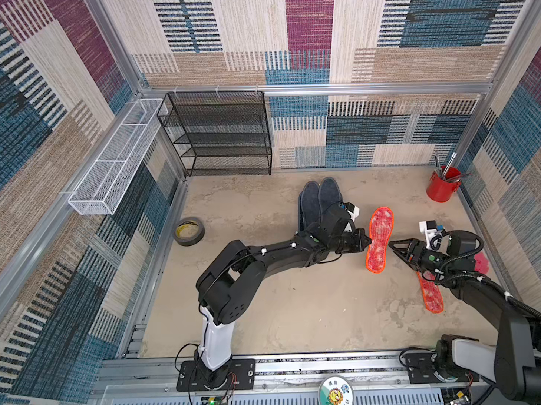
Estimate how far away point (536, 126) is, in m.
0.80
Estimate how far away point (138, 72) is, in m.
0.91
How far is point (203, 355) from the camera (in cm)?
61.4
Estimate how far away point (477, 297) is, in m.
0.59
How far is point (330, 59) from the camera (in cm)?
89.7
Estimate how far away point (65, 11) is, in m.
0.67
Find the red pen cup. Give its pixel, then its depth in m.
(444, 180), 1.048 m
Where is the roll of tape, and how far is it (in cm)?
(188, 230), 104.2 cm
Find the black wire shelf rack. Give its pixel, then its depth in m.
(212, 130), 1.105 m
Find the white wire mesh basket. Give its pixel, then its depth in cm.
(101, 190), 72.1 cm
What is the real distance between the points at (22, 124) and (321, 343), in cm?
86.7
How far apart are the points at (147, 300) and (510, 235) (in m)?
1.22
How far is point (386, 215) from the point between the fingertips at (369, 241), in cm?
12.2
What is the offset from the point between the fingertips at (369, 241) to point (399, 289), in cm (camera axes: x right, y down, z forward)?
9.9, 15.5, 1.9
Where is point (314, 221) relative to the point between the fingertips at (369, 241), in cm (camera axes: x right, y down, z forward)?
-17.0, -5.2, 14.5
